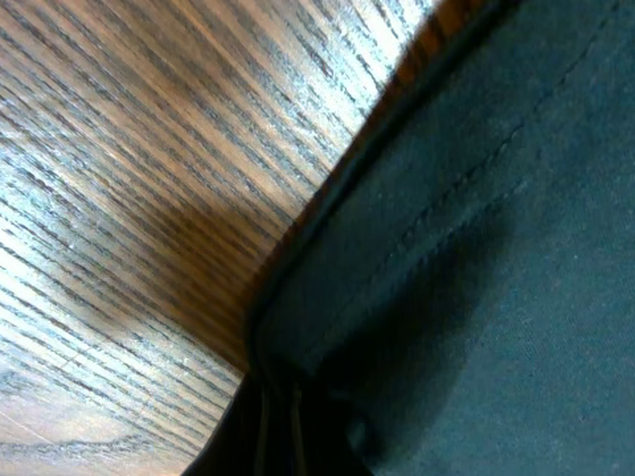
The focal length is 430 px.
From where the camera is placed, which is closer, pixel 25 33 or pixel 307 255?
pixel 25 33

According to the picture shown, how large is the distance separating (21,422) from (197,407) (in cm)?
3.7

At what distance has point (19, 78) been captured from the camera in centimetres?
5.9

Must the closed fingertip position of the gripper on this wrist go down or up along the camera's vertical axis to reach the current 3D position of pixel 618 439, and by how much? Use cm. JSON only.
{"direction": "down", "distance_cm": 2.5}

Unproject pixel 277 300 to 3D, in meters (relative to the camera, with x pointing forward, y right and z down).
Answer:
(0.084, -0.008, 0.012)

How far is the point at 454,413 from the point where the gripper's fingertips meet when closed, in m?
0.046

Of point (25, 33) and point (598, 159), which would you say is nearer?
point (25, 33)

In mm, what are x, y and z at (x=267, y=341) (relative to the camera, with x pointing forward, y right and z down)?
(86, -10, 21)

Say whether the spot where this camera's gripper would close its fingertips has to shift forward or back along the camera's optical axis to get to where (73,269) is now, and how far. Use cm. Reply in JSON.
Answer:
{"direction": "back", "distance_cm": 2.1}

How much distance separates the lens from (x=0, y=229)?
6.8cm

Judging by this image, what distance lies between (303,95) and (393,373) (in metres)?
0.062

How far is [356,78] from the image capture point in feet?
0.232

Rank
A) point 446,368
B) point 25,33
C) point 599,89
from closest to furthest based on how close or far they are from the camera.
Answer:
point 25,33 < point 599,89 < point 446,368

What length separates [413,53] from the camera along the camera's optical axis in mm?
71

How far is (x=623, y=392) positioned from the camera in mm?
121

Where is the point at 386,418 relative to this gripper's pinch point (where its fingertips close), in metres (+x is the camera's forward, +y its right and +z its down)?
(0.008, 0.025, 0.009)

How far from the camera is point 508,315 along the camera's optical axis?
0.315ft

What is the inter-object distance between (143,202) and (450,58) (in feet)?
0.185

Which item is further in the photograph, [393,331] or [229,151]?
[393,331]

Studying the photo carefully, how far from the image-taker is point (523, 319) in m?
0.098

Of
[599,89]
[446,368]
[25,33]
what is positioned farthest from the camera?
[446,368]

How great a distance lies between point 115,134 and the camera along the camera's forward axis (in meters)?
0.066

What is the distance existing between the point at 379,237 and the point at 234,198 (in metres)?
0.028

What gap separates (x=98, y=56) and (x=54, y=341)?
55mm

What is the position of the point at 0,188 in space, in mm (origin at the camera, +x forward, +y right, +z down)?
(65, -51, -8)

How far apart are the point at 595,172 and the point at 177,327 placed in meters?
0.086

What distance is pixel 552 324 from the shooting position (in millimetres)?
101
